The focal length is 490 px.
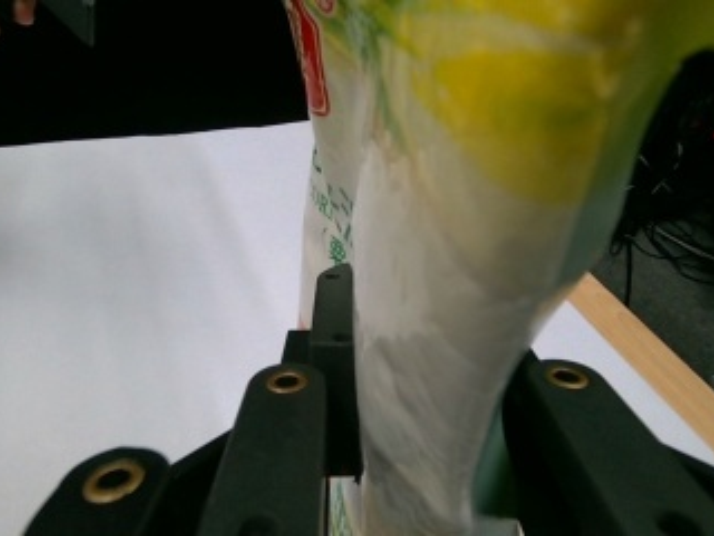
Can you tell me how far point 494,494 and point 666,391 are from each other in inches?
16.19

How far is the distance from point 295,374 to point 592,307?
455 mm

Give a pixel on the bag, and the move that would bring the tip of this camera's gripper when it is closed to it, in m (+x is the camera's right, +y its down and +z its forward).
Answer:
(440, 336), offset (0.002, 0.000, -0.051)

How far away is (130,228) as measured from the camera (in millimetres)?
439

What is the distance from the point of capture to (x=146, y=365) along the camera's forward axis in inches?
13.37

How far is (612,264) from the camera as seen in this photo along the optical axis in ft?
5.219

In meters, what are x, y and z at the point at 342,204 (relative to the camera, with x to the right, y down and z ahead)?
(-0.004, -0.018, 0.138)

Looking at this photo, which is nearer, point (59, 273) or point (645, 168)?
point (59, 273)

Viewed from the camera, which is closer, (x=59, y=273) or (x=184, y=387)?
(x=184, y=387)

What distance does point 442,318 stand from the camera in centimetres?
6.0

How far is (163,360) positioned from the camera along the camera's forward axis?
34.4 cm

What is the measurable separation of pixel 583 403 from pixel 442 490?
0.023 m

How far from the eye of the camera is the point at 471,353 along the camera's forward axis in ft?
0.199

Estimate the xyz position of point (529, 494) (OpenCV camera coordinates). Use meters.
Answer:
(0.025, 0.033, 0.071)

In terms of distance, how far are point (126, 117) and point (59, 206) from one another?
17.6 cm

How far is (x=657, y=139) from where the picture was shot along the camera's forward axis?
159.9 cm

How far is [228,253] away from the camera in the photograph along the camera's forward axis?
1.422ft
